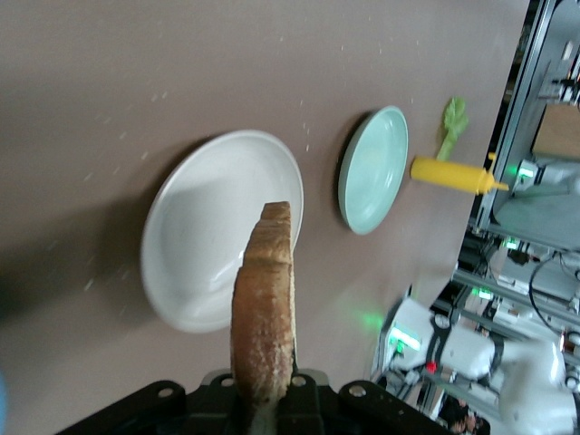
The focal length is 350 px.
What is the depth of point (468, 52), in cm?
82.9
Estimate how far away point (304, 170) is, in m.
0.451
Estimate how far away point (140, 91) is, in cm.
25.9
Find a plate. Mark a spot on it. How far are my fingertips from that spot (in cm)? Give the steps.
Where the fingertips would meet: at (271, 354), depth ≈ 16.4 cm
Plate: at (206, 208), depth ≈ 33.4 cm
Ahead = object depth - fingertip depth = 33.4 - 16.4 = 17.0 cm
Right of the fingertips ≈ -7.2 cm
Down from the fingertips ≈ -7.4 cm
Straight-line distance = √(ahead² + right² + down²) = √(17.0² + (-7.2)² + (-7.4)²) = 19.9 cm
